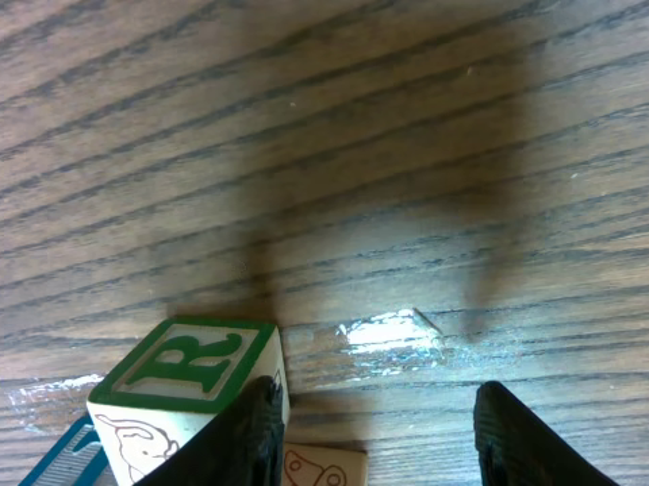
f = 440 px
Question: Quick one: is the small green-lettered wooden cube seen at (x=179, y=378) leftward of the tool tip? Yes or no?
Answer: Yes

